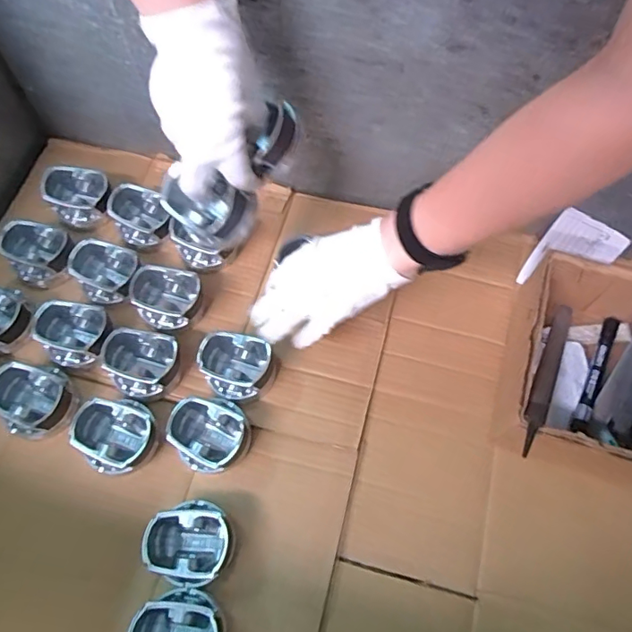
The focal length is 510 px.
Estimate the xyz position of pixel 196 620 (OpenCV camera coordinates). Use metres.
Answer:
(-0.103, 0.264, 0.440)

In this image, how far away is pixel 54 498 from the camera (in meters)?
0.528

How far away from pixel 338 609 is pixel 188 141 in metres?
0.433

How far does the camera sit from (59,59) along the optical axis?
0.580 metres

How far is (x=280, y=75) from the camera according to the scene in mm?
513

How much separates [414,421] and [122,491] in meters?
0.317

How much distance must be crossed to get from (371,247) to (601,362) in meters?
0.292

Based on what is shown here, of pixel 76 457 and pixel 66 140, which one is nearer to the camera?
pixel 76 457

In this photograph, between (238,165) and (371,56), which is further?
(371,56)

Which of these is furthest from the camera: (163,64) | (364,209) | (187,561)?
(364,209)

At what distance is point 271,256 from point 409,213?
0.898ft

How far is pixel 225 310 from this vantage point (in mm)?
606

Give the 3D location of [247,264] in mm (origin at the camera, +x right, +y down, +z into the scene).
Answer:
(-85, -64, 632)

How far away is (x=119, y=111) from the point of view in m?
0.631

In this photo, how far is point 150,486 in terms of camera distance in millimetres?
525

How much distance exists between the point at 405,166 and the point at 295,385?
11.07 inches

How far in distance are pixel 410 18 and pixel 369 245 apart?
0.191 m

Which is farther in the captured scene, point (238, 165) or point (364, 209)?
point (364, 209)

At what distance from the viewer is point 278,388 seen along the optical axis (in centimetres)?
55.9

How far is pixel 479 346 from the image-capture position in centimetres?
58.9

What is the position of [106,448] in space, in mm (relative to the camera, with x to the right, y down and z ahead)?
(-204, 128, 494)

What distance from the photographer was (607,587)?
485 millimetres

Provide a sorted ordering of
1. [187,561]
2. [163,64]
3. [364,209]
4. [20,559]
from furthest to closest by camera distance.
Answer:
1. [364,209]
2. [20,559]
3. [187,561]
4. [163,64]
